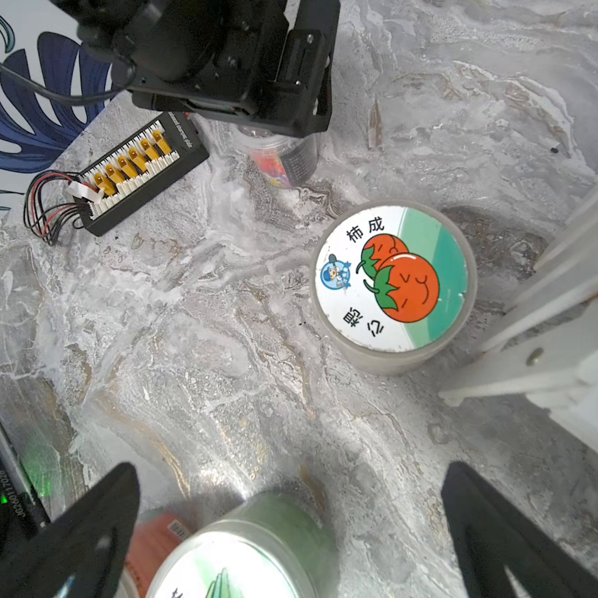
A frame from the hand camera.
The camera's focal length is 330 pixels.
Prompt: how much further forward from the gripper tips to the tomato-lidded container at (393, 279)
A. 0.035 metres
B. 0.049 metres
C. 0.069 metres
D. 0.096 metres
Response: D. 0.096 metres

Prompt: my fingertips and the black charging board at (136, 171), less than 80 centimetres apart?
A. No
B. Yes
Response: B. Yes

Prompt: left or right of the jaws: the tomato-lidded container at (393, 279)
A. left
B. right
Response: B. right

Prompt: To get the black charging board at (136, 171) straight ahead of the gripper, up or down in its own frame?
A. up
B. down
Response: A. up

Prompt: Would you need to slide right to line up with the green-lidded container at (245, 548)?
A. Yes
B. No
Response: B. No

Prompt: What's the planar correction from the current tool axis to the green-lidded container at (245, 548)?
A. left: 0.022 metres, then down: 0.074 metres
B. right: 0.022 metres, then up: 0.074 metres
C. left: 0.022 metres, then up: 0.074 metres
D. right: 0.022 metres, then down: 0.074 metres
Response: A. left: 0.022 metres, then down: 0.074 metres

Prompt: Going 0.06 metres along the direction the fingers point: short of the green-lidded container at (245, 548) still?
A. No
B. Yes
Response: A. No

